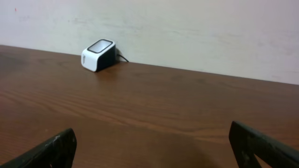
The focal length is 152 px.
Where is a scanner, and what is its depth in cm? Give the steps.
Location: (97, 55)
Edges: (81, 63), (116, 47)
Apparent span = √((116 − 81)² + (63 − 47)²) = 38 px
Actual span ≈ 13.4 cm
Distance from the camera = focal length × actual span ÷ apparent span = 152 × 13.4 ÷ 38 = 53.6 cm
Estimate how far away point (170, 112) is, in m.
0.369
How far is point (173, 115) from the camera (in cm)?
36.3
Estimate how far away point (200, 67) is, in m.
0.598
